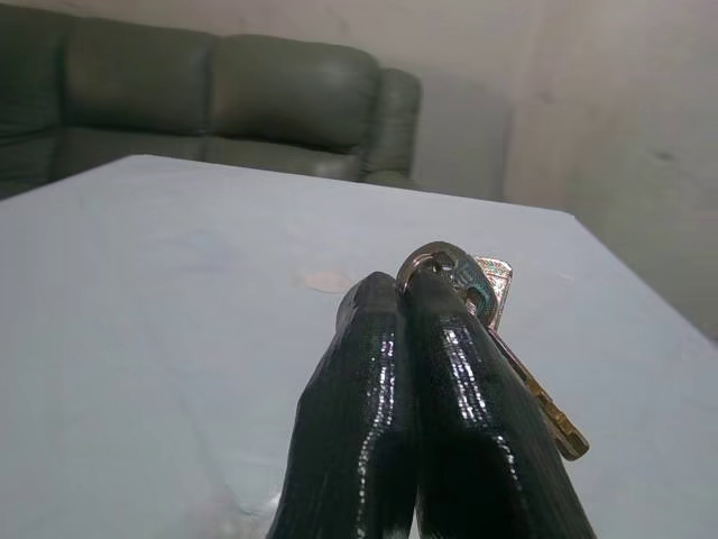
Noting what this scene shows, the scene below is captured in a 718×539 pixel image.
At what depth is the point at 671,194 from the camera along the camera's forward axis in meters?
0.78

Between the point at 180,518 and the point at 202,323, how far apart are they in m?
0.16

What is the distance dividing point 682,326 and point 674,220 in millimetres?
422

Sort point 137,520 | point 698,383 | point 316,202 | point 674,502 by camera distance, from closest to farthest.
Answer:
point 137,520, point 674,502, point 698,383, point 316,202

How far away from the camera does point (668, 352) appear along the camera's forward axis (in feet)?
1.29

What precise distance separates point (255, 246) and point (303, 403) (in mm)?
440

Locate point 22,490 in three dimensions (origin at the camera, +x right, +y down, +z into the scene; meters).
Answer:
(-0.152, 0.102, 0.208)

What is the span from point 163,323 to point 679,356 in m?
0.43

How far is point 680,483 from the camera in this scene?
0.26 metres

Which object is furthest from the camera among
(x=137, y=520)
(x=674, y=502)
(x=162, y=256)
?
(x=162, y=256)

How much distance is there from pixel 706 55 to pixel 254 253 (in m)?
0.82

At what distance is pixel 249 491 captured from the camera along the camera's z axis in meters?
0.22

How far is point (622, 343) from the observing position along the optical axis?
0.40 metres

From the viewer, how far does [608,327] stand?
42.4cm

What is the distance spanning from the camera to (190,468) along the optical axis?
0.748 ft

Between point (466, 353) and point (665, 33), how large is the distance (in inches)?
40.42

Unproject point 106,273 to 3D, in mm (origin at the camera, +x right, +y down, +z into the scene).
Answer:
(-222, 6, 400)

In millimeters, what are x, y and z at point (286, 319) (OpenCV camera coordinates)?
(-57, 43, 367)

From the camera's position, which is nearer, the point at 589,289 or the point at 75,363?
the point at 75,363

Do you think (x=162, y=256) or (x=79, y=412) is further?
(x=162, y=256)

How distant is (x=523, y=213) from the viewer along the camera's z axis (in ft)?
2.57

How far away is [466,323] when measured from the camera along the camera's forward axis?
0.07 m

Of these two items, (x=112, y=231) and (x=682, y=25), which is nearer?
(x=112, y=231)
